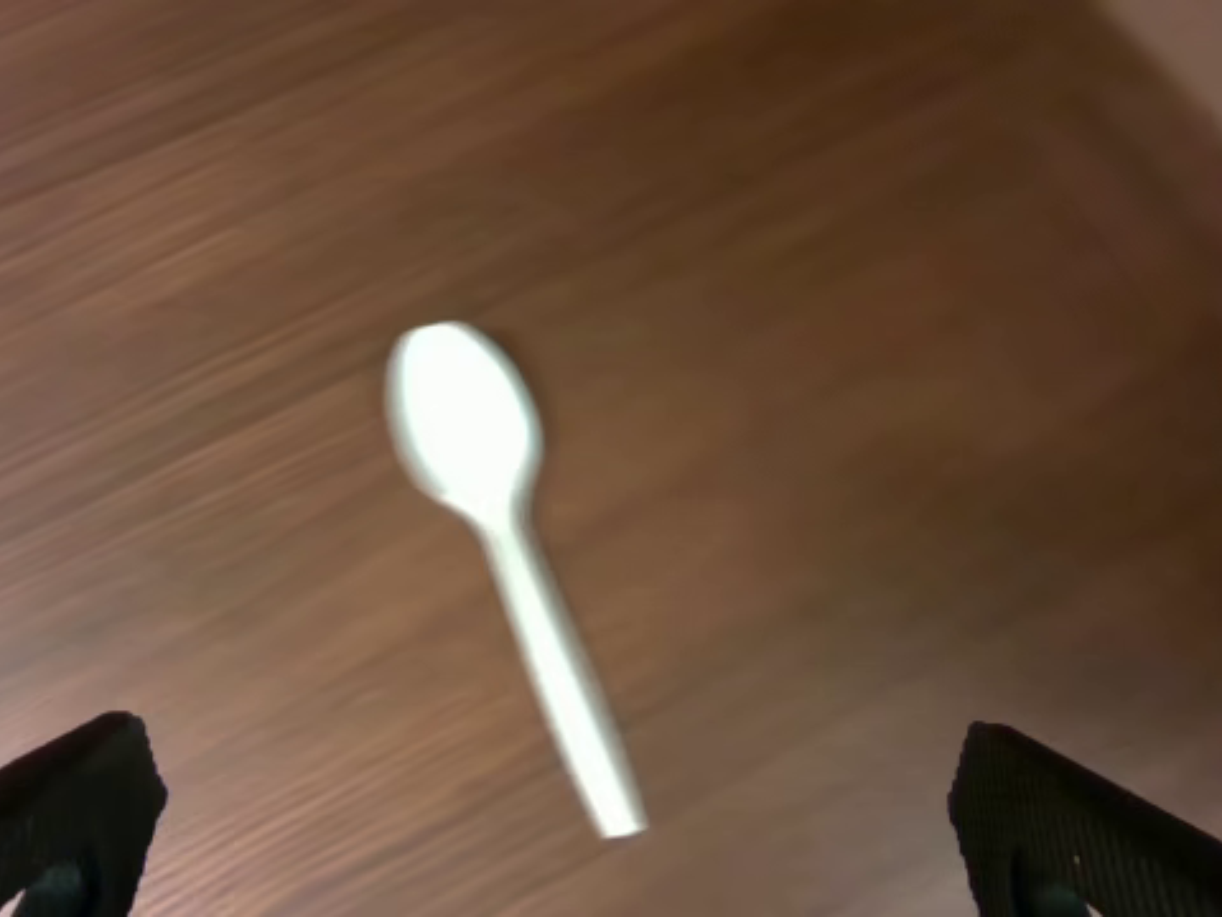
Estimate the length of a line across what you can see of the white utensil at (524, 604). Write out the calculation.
True span ≈ 16.5 cm
Edges: (431, 327), (601, 834)
Apparent span = √((601 − 431)² + (834 − 327)²) = 535 px
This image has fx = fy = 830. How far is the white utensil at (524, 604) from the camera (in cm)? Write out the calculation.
Depth = focal length × true span / apparent span = 830 × 16.5 / 535 = 25.6 cm
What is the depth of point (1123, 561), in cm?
26.4
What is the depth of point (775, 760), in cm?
25.0
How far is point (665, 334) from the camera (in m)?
0.286
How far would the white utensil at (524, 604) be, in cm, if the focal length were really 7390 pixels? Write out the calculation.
Depth = focal length × true span / apparent span = 7390 × 16.5 / 535 = 227.9 cm
